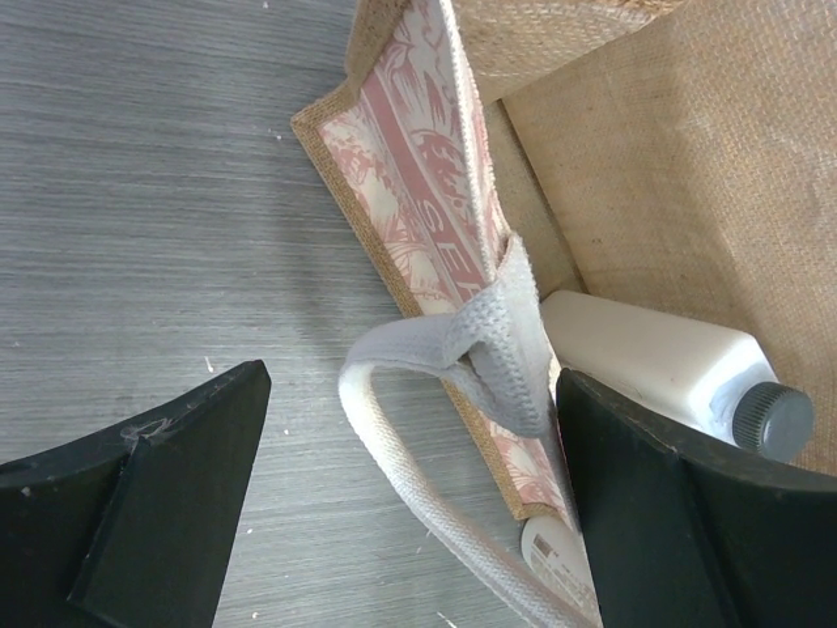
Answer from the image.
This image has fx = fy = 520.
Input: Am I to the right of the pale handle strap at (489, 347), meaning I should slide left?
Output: Nope.
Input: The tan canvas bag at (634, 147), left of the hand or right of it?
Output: Right.
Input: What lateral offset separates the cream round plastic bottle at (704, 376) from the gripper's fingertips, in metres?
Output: 0.134m to the right.
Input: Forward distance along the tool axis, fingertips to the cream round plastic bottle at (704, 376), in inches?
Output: 1.8in.
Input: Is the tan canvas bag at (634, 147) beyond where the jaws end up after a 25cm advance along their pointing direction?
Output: Nope.
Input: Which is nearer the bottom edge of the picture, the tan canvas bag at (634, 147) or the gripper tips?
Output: The gripper tips.
